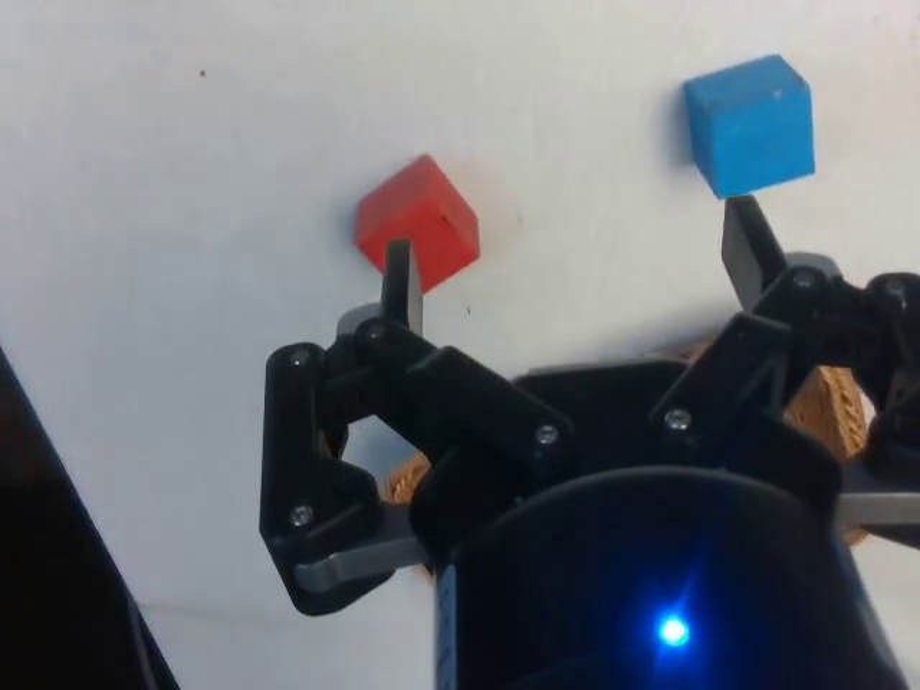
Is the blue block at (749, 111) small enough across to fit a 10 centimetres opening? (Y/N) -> Y.
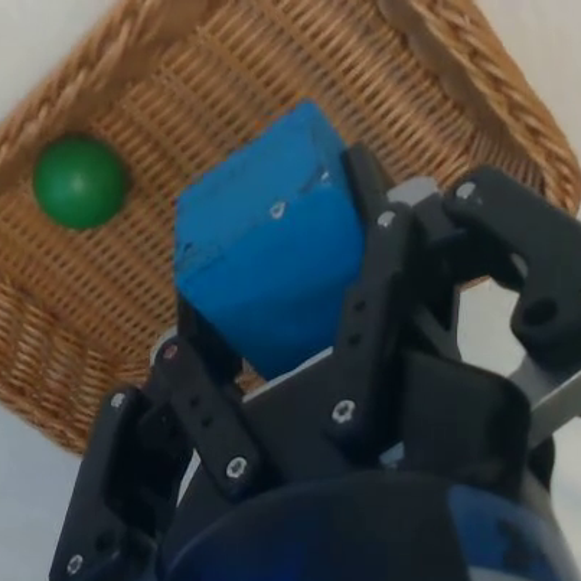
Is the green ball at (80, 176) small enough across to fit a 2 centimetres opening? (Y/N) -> N.
